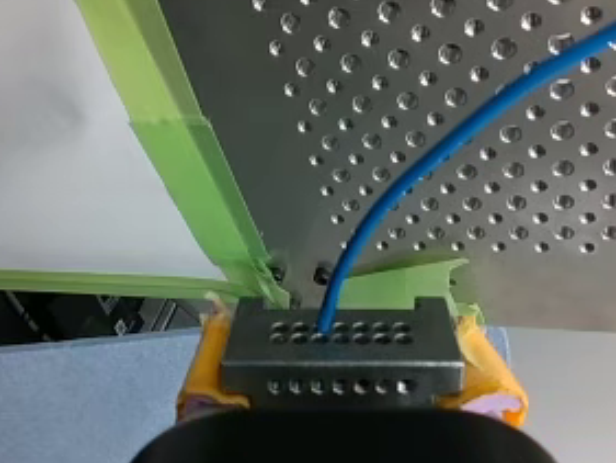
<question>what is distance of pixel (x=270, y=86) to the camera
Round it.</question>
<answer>roughly 29 centimeters</answer>
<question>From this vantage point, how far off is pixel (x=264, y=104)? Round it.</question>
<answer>roughly 30 centimeters</answer>
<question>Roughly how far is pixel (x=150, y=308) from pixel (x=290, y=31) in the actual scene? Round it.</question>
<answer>roughly 83 centimeters</answer>
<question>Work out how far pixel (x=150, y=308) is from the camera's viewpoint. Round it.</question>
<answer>roughly 104 centimeters</answer>
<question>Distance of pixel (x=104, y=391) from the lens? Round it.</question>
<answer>roughly 48 centimeters</answer>
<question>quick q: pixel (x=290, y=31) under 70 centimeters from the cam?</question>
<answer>yes</answer>
